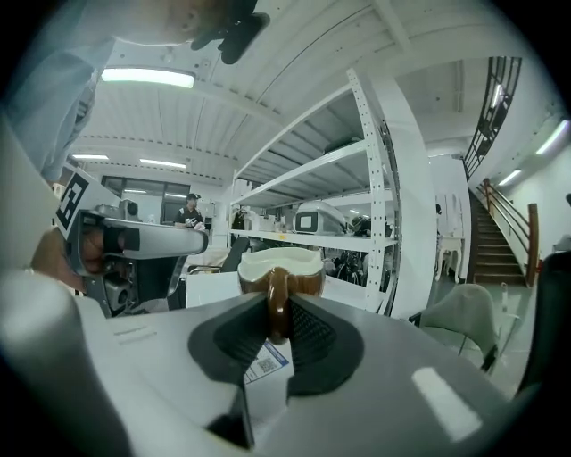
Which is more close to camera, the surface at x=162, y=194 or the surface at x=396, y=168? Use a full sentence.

Measured from the camera, the closer of the surface at x=162, y=194 and the surface at x=396, y=168 is the surface at x=396, y=168.

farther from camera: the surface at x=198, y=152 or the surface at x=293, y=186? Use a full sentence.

Between the surface at x=198, y=152 and the surface at x=293, y=186, the greater distance from the camera belongs to the surface at x=198, y=152.

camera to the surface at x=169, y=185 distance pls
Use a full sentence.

As far as I can tell, the surface at x=169, y=185 is 3.89 m from the camera.

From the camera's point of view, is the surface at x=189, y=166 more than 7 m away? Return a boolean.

false

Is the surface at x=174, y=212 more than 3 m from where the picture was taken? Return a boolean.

true

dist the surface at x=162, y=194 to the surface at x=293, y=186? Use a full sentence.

Going straight from the surface at x=162, y=194 to the surface at x=293, y=186 covers 5.19 m.

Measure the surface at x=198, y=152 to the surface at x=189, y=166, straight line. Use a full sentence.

The surface at x=198, y=152 and the surface at x=189, y=166 are 1.10 m apart.

